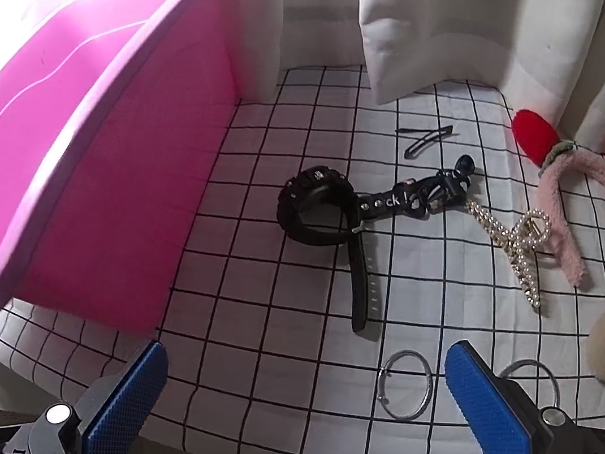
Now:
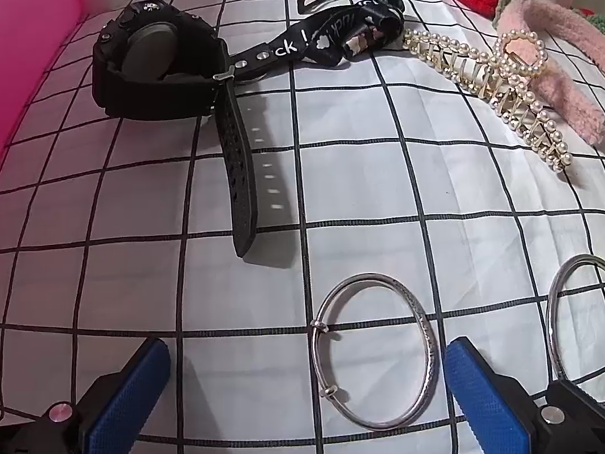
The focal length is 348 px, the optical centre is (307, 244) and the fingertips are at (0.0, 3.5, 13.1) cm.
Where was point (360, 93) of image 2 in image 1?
[430, 242]
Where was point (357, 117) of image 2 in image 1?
[424, 261]
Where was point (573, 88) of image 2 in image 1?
[571, 243]
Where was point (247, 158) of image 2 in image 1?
[365, 280]
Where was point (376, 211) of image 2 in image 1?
[420, 320]
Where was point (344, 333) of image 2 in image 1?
[393, 374]
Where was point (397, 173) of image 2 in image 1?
[436, 300]
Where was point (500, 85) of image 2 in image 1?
[513, 248]
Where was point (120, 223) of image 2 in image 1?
[290, 298]
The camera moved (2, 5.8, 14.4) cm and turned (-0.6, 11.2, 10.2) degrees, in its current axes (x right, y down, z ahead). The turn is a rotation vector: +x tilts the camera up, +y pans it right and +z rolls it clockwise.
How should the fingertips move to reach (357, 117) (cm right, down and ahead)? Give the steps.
Match in image 1: (424, 261)
Lens distortion: small
With the camera's turn undone = (424, 261) rotated by (0.6, -11.2, -10.2) degrees = (353, 243)
Disparity in y = 243 - 117 = 126 px
Pixels from centre = 243 - 244 = -1 px
Depth = (focal length · move down - pixels from centre · move ahead) / disparity = (348 · 5.8 - (-1) · 14.4) / 126 = (2018.4 - (-14.4)) / 126 = 2032.8 / 126 = 16.1 cm
Right of the camera ≈ 2.5 cm
Down from the camera ≈ -6.2 cm
From the fingertips = (right, down, depth) - fingertips = (2.5, -6.2, 16.1) - (0.0, 3.5, 13.1) = (2.5, -9.7, 3.0) cm
Between the fingers? no
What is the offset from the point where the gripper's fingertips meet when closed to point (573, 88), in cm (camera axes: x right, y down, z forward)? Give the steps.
Match in image 1: (571, 243)
Lens distortion: too large to triangulate
Depth ≈ 15.0 cm
Right of the camera ≈ 16.3 cm
Down from the camera ≈ -9.6 cm
From the fingertips = (right, down, depth) - fingertips = (16.3, -9.6, 15.0) - (0.0, 3.5, 13.1) = (16.3, -13.1, 1.9) cm
Between the fingers? no
